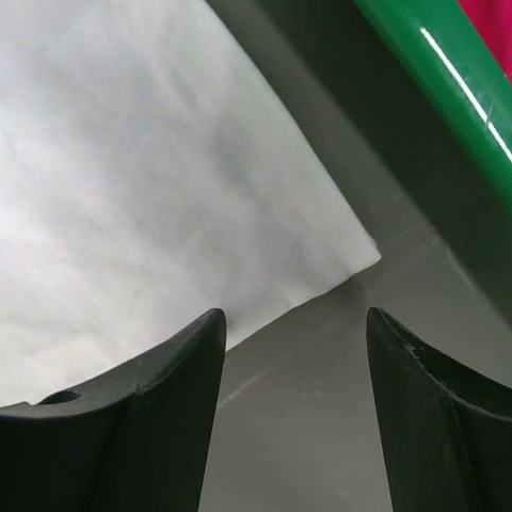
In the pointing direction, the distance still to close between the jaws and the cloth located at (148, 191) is 0.027 m.
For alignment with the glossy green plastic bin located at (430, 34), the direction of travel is right.
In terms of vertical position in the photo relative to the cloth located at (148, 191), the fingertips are further down.
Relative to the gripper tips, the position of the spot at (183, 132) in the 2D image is higher.
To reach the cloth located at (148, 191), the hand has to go left.
